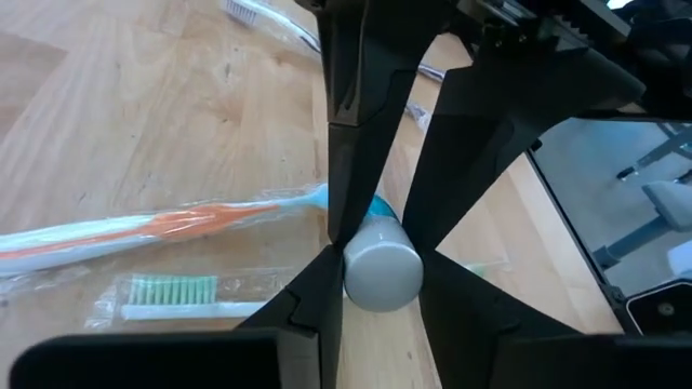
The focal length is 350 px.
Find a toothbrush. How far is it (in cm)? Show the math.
Position in the image: (167, 296)
Edge pixels: (193, 277), (193, 318)
Size in pixels = 318 − 277 = 41 px
True size ≈ 1.5 cm
Depth = focal length × true size / size in pixels = 350 × 1.5 / 41 = 12.8 cm
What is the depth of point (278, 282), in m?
0.156
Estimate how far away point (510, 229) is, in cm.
26.1
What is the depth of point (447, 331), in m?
0.081
